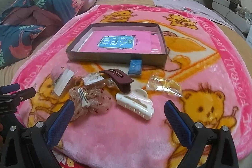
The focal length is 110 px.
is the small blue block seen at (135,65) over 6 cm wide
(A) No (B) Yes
A

